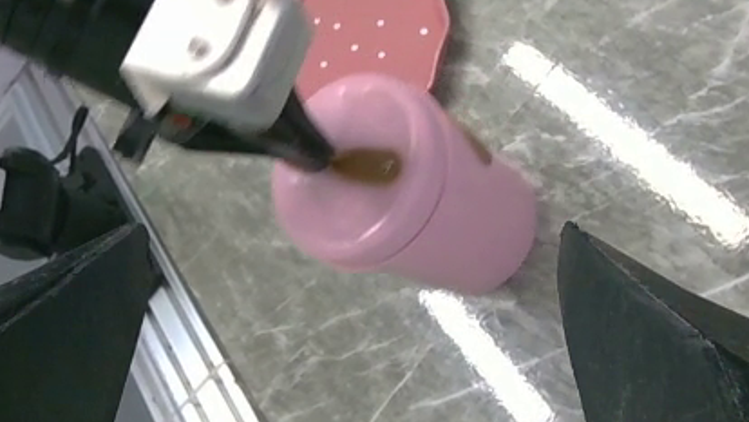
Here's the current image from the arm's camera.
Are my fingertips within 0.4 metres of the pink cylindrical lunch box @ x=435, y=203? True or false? True
